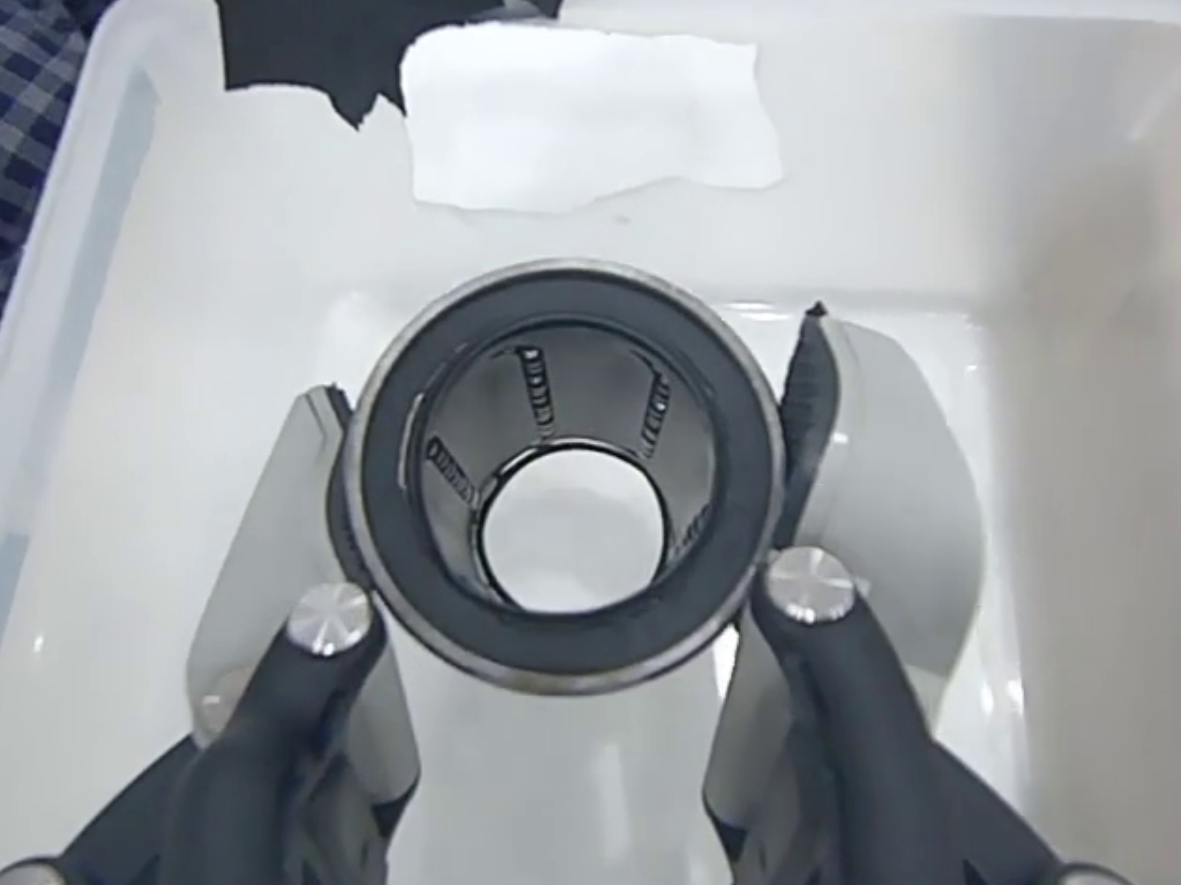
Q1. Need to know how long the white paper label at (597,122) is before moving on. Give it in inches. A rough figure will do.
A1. About 3 in

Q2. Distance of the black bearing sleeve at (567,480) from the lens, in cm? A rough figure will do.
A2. About 22 cm

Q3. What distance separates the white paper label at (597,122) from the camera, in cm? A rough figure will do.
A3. About 17 cm

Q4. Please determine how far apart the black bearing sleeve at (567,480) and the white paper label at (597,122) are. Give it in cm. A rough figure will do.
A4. About 9 cm

